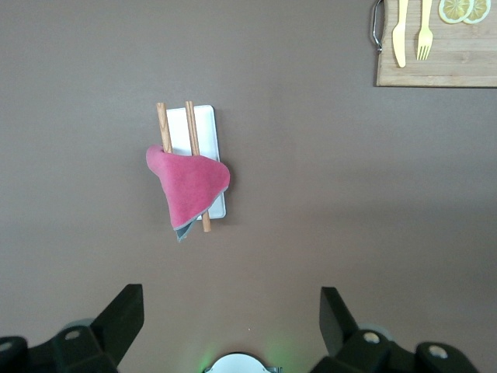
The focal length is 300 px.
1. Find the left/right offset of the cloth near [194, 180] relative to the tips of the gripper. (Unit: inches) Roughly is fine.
4 left
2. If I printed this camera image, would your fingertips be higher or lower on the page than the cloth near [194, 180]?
lower
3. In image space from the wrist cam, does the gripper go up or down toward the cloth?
up
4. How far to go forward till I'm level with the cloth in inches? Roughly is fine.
15
